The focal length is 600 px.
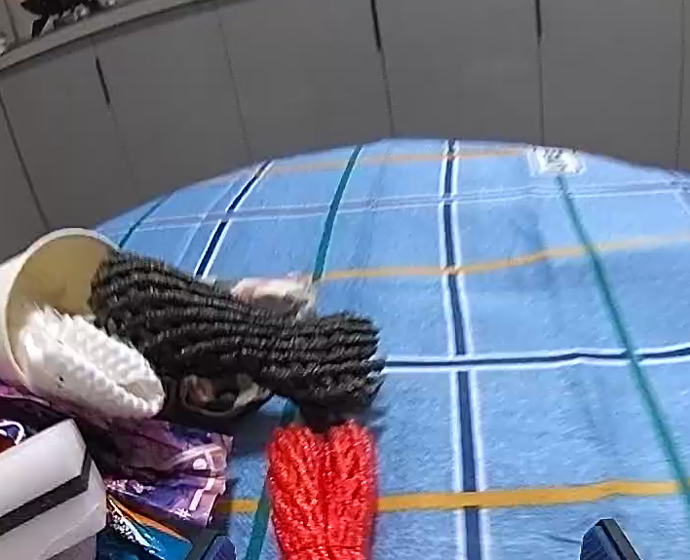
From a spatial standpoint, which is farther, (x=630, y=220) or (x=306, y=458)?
(x=630, y=220)

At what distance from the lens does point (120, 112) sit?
1.760 metres

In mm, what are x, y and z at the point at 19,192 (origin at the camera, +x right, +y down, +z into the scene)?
(-1120, -340, 1852)

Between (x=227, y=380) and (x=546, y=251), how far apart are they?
188mm

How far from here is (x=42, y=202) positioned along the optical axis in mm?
1955

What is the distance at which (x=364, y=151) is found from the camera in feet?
1.653

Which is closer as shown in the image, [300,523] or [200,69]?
[300,523]

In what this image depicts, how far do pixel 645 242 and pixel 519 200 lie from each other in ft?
0.313

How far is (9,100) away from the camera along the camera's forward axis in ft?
5.739

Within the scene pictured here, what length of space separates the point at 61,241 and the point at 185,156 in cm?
170.0

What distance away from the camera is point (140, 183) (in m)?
1.894

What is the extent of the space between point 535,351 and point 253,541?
0.147 metres

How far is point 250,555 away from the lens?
195mm

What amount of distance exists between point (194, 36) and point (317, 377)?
1643 mm

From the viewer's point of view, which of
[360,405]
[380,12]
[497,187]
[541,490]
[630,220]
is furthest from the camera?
[380,12]

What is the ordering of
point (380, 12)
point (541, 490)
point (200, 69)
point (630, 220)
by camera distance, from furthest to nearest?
point (200, 69) → point (380, 12) → point (630, 220) → point (541, 490)

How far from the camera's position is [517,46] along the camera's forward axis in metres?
1.536

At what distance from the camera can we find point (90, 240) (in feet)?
0.753

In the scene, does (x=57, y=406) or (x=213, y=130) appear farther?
(x=213, y=130)

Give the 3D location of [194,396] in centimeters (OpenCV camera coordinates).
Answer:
(-6.3, 4.7, 24.2)

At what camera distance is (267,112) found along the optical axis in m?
1.728

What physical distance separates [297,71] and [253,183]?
1283 millimetres

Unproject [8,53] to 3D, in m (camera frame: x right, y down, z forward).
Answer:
(-1.099, -0.782, 1.654)
